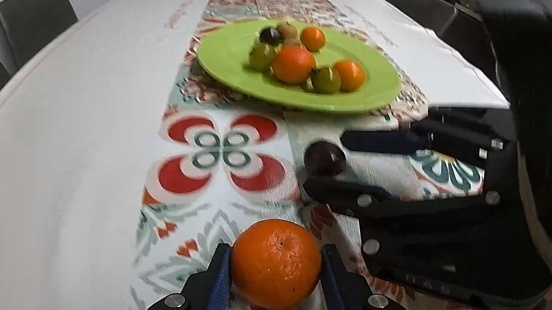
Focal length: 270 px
[request] Would the orange seen at x=275, y=261 lead if the orange seen at x=275, y=261 and the dark fruit seen at x=324, y=158 got reeled in toward the camera together?
(A) no
(B) yes
[reply] (B)
[request] In a camera coordinate system whose z axis points into the scene, would the dark fruit seen at x=324, y=158 sit at a higher z than the orange seen at x=275, y=261?
(A) no
(B) yes
[reply] (B)
[request] Printing this photo line by line beginning at the top, would the dark fruit seen at x=324, y=158 start printing later than the orange seen at x=275, y=261?
(A) yes
(B) no
[reply] (B)
